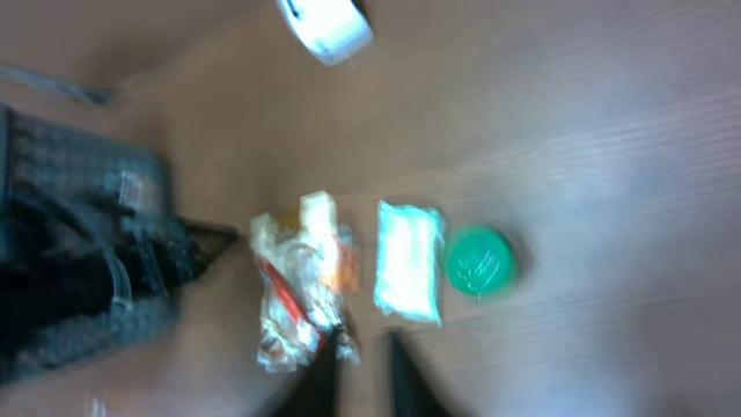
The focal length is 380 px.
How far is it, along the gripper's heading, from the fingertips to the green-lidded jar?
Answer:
22.5 centimeters
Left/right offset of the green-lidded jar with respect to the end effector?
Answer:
right: 10.3 centimeters
